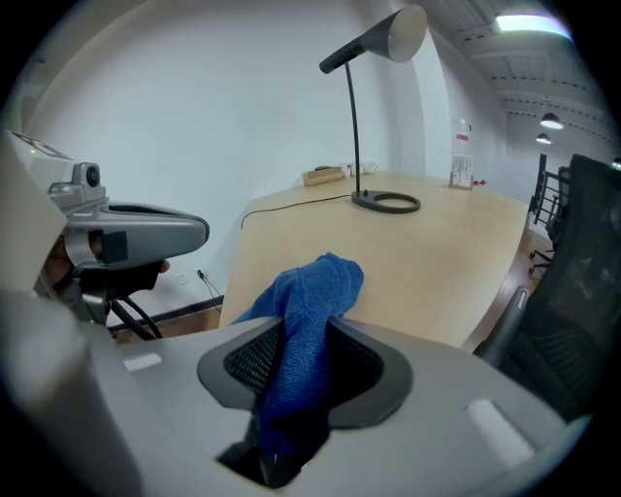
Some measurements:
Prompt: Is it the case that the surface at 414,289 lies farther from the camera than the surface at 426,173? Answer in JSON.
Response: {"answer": false}

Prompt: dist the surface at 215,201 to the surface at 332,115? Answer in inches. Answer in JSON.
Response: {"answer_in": 38.2}

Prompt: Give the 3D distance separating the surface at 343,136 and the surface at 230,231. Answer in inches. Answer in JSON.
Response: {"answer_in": 41.2}

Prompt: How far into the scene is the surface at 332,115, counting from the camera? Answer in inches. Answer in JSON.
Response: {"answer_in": 31.3}

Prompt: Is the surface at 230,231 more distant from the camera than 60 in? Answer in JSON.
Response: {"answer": false}

